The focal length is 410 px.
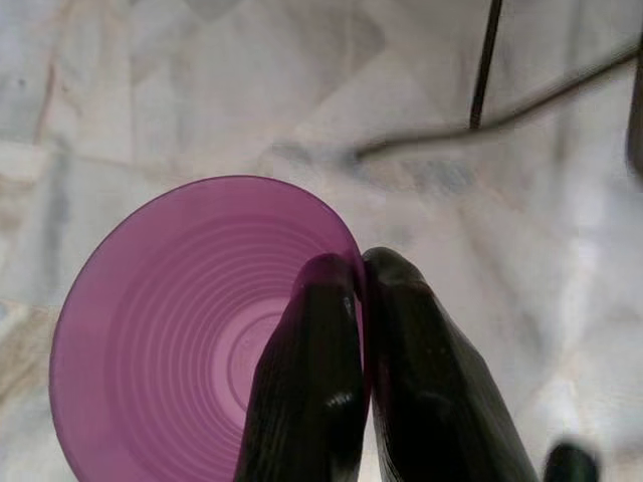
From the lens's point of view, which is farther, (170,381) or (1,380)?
(1,380)

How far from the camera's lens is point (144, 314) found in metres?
0.124

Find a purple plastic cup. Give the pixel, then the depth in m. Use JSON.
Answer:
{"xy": [182, 321], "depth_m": 0.133}

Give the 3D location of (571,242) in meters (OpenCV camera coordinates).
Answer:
(0.423, 0.004, 0.711)

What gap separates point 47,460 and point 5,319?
0.909 feet

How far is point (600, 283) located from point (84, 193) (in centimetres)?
97.3

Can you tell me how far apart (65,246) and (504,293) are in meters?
0.832

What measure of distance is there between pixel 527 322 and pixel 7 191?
40.80 inches

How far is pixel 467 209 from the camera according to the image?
74.1cm

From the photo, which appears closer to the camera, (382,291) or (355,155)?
(382,291)

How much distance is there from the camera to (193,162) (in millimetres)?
821

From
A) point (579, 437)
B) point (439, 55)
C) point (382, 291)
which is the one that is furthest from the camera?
point (439, 55)

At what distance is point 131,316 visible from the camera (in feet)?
0.394

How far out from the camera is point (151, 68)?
2.857 feet

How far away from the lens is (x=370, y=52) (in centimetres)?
85.6

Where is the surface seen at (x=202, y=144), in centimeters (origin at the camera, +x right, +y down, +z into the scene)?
(-25.1, -19.4, 82.7)

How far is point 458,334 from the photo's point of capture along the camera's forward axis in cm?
6.5

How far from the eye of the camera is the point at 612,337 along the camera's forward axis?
66.4 centimetres
